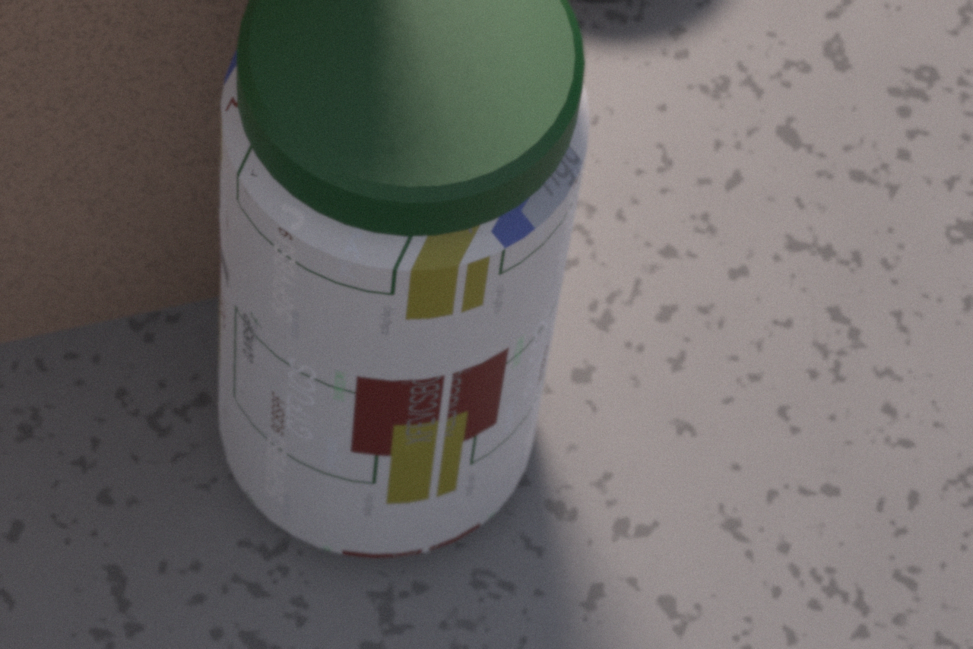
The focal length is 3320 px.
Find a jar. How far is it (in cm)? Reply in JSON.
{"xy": [393, 258], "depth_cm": 57.3}
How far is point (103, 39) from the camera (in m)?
0.613
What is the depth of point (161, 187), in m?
0.664
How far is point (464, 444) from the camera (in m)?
0.638
